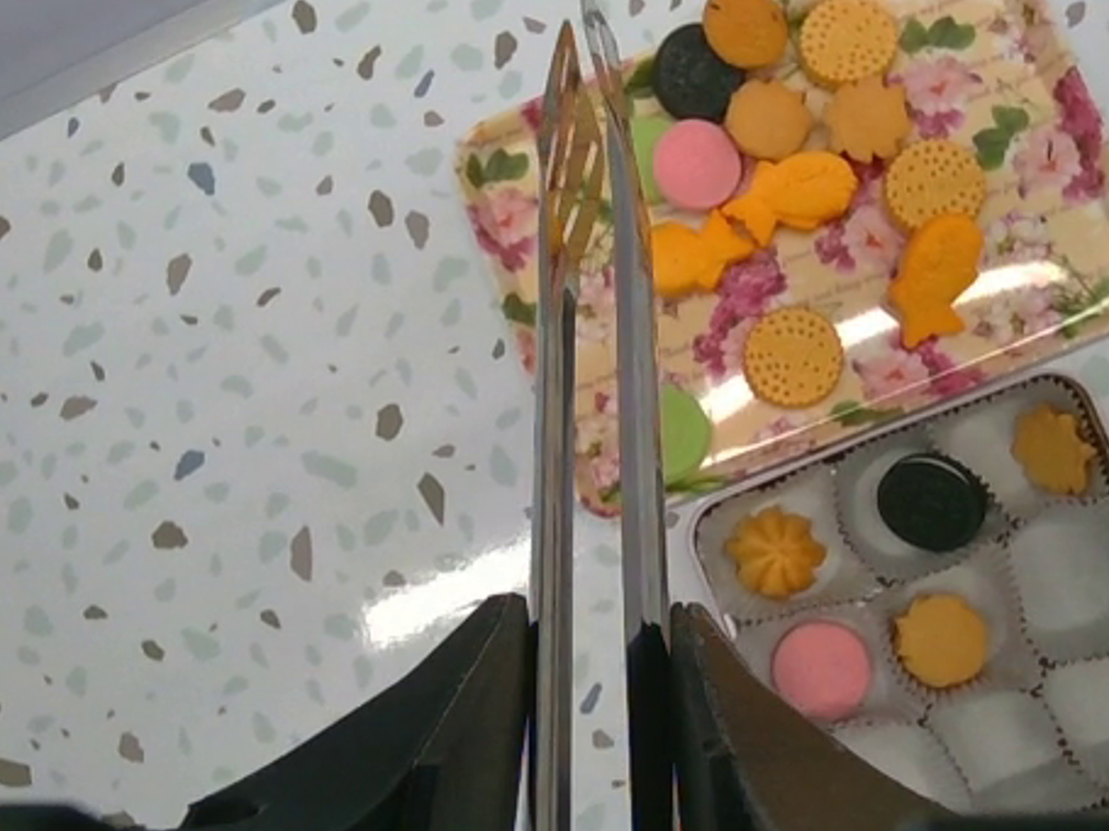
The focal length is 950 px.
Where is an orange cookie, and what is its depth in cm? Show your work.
Position in the image: (744, 20)
Edge pixels: (704, 7), (785, 47)
Size in pixels = sqrt((785 - 704)^2 + (47 - 7)^2) = 90 px
Real size ≈ 4.4 cm
Depth = focal length * real size / size in pixels = 950 * 4.4 / 90 = 46.4 cm
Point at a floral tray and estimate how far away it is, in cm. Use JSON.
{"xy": [983, 64], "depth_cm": 46.4}
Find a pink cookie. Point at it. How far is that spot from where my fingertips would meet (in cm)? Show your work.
Where the fingertips would meet: pixel (596, 618), depth ≈ 14.8 cm
Pink cookie: pixel (695, 154), depth ≈ 45.9 cm
Ahead = object depth - fingertip depth = 45.9 - 14.8 = 31.1 cm
Right of the fingertips ≈ 3.1 cm
Down from the fingertips ≈ -17.3 cm
Total distance = sqrt(ahead^2 + right^2 + down^2) = sqrt(31.1^2 + 3.1^2 + (-17.3)^2) = 35.7 cm
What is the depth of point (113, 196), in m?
0.512
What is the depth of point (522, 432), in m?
0.474
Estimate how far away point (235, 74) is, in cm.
51.1
